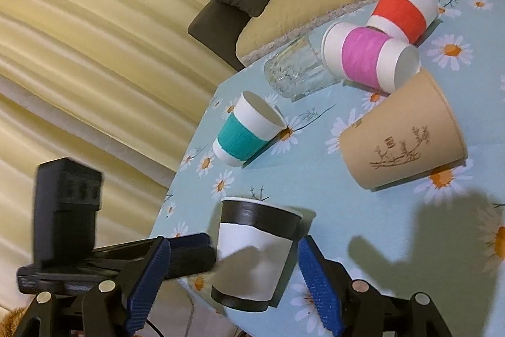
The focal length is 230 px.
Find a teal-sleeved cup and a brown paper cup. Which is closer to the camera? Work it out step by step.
Teal-sleeved cup: pixel (254, 121), depth ≈ 27.8 cm
Brown paper cup: pixel (410, 135), depth ≈ 10.9 cm
Comparison: 10.9 < 27.8
Closer to the camera: brown paper cup
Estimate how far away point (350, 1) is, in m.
0.456
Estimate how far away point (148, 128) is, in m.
0.981
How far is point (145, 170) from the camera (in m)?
0.921
